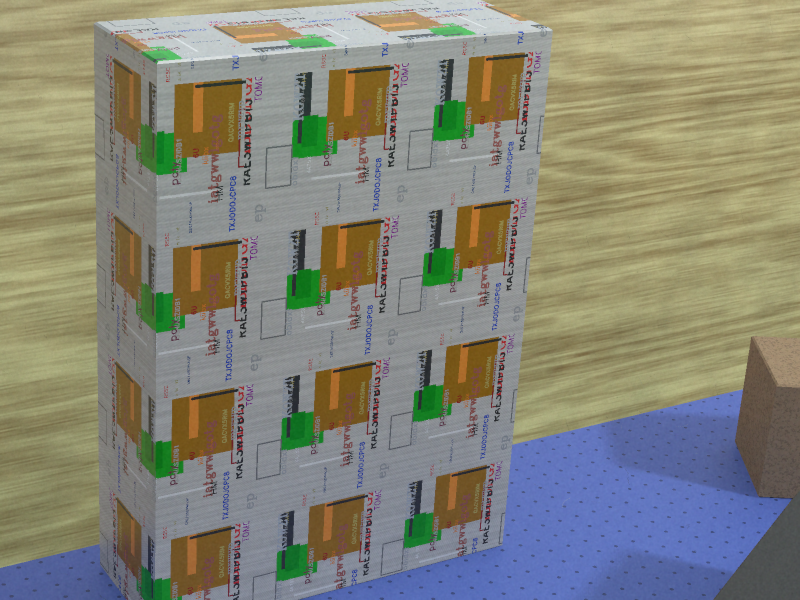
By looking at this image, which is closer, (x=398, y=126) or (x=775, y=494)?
(x=398, y=126)

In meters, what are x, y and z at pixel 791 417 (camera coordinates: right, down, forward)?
(0.178, 0.054, 0.752)

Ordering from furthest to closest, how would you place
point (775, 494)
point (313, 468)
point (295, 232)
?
point (775, 494)
point (313, 468)
point (295, 232)

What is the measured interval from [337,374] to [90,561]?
0.140 m

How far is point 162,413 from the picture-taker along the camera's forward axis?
0.599 metres

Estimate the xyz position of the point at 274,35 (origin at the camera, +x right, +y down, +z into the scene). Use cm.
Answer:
(-4.5, -9.5, 58.9)

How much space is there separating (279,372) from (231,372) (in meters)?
0.020

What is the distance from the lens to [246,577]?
64.7cm

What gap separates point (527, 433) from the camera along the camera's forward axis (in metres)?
1.247

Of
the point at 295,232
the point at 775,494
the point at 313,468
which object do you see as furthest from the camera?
the point at 775,494

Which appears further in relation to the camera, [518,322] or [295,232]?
[518,322]

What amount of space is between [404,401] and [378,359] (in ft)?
0.081

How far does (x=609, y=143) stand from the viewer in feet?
3.883

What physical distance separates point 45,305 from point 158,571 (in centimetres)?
40.3

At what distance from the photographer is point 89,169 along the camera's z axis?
977 mm

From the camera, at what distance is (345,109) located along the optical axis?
0.591 meters

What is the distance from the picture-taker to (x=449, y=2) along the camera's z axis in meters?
0.656

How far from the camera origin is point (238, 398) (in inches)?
24.16

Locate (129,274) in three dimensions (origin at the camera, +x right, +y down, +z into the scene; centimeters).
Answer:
(-9.8, -0.9, 59.9)

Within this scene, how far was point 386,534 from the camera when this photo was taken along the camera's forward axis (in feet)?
2.220

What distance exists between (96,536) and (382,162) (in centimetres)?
54.5

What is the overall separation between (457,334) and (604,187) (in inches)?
22.14

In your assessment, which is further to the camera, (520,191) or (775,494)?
(775,494)
